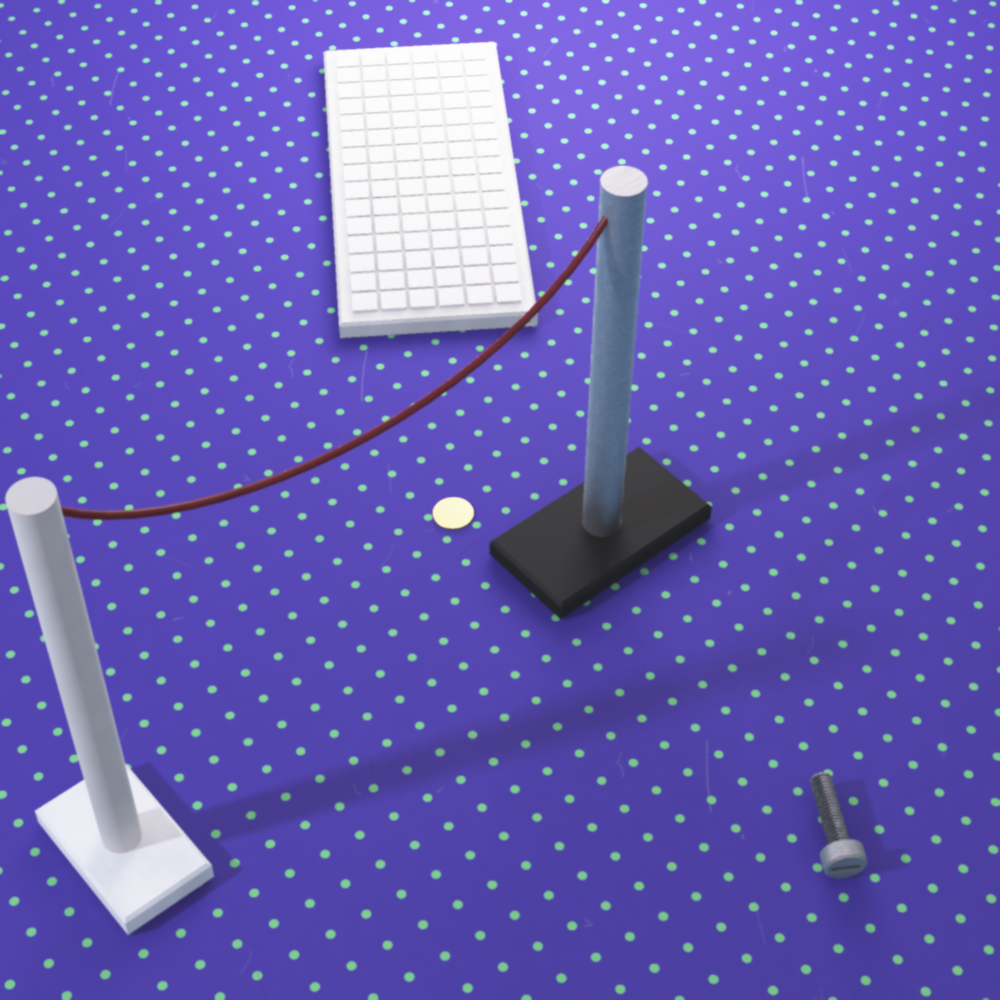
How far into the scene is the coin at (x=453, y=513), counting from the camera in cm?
The distance from the camera to the coin at (x=453, y=513) is 118 cm.
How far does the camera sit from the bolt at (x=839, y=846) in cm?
Along the camera's viewing axis, the bolt at (x=839, y=846) is 100 cm out.
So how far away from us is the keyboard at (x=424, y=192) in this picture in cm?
In camera coordinates, the keyboard at (x=424, y=192) has a depth of 136 cm.
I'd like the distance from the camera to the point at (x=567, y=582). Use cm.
The z-distance from the camera to the point at (x=567, y=582) is 113 cm.
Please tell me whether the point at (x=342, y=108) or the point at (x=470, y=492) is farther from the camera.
As for the point at (x=342, y=108) and the point at (x=470, y=492), the farther away is the point at (x=342, y=108).
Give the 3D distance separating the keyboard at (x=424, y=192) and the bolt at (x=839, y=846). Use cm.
A string stretched from the keyboard at (x=424, y=192) to the bolt at (x=839, y=846) would measure 58 cm.
